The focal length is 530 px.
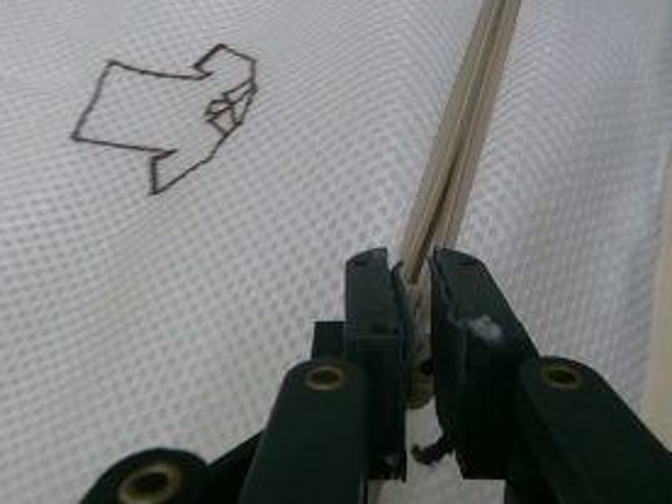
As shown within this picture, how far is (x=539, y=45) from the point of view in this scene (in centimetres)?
19.0

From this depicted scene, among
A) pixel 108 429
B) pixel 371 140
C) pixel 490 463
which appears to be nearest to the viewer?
pixel 490 463

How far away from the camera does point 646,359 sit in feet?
0.49

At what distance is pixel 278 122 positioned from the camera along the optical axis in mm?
188

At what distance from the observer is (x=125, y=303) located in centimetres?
16.3

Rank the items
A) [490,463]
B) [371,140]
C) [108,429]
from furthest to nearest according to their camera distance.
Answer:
[371,140]
[108,429]
[490,463]

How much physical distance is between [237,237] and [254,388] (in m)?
0.05

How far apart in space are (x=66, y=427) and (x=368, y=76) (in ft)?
0.48

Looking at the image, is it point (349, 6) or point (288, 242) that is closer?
point (288, 242)

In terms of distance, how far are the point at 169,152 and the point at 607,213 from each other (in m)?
0.15

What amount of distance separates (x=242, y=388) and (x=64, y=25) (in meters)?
0.16

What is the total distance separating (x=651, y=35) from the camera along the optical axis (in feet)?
0.63

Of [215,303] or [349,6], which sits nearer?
[215,303]

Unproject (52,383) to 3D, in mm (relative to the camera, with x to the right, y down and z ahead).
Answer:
(-80, 37, 154)

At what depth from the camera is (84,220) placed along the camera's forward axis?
0.576 ft

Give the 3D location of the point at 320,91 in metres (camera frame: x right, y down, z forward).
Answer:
(-0.005, -0.058, 0.192)

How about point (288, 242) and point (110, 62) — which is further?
point (110, 62)

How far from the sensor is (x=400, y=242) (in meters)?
0.16

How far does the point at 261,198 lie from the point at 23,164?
0.270 feet

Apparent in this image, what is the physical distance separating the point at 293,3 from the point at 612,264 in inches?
6.06

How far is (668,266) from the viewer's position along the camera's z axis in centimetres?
16.1

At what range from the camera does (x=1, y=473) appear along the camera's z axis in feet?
0.47

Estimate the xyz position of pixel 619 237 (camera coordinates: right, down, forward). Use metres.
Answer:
(0.091, -0.005, 0.164)
